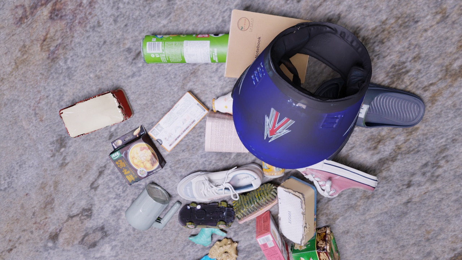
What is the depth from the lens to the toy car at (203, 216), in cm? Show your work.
Edges: (178, 214), (235, 214)
Physical span across the view ≈ 15.7 cm
Span in pixels = 235 − 178 = 57 px
Focal length ≈ 330 px
Distance = focal length × physical span ÷ span in pixels = 330 × 15.7 ÷ 57 = 90.9 cm
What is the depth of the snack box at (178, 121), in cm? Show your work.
Edges: (198, 100), (157, 142)
Physical span across the view ≈ 15.3 cm
Span in pixels = √((198 − 157)² + (142 − 100)²) = 59 px
Distance = focal length × physical span ÷ span in pixels = 330 × 15.3 ÷ 59 = 85.6 cm
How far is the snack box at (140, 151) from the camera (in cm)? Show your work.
Edges: (123, 134), (149, 175)
Physical span across the view ≈ 13.2 cm
Span in pixels = √((149 − 123)² + (175 − 134)²) = 49 px
Distance = focal length × physical span ÷ span in pixels = 330 × 13.2 ÷ 49 = 88.9 cm
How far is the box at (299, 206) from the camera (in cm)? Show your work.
Edges: (296, 178), (296, 243)
Physical span across the view ≈ 16.8 cm
Span in pixels = 243 − 178 = 65 px
Distance = focal length × physical span ÷ span in pixels = 330 × 16.8 ÷ 65 = 85.3 cm
